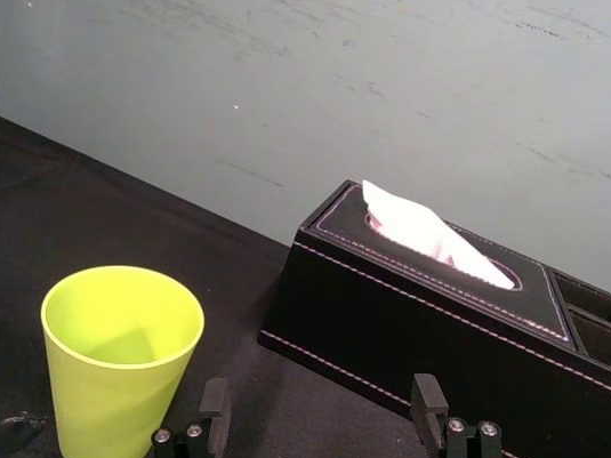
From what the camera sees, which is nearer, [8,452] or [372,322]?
[8,452]

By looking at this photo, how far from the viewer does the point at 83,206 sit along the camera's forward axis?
1.295 feet

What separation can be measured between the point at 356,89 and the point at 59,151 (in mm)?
384

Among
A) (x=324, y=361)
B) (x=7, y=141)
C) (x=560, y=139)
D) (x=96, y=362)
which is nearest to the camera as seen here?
(x=96, y=362)

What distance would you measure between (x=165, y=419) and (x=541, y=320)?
0.732 ft

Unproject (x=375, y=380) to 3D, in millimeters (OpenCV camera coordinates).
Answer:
(46, 100, 292)

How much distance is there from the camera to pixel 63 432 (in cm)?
18.7

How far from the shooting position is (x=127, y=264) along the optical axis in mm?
343

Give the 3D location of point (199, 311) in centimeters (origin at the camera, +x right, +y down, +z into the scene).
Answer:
(-4.7, 3.6, 19.6)

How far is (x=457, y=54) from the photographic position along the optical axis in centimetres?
58.2

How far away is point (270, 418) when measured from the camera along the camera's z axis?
25.9 centimetres

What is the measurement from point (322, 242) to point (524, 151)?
0.44 metres

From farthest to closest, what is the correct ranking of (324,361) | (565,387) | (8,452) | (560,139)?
(560,139) > (324,361) > (565,387) > (8,452)

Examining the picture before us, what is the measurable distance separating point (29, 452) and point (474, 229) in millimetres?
592

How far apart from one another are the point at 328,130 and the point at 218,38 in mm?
210

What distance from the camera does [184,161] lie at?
2.465ft

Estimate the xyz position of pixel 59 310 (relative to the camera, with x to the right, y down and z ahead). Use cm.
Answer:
(-10.2, 3.4, 18.1)

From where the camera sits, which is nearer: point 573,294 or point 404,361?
point 404,361

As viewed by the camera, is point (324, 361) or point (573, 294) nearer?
point (324, 361)

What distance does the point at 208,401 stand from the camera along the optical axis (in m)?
0.16

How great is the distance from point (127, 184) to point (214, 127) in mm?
288

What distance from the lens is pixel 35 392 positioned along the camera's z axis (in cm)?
22.4

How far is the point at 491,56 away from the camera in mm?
572
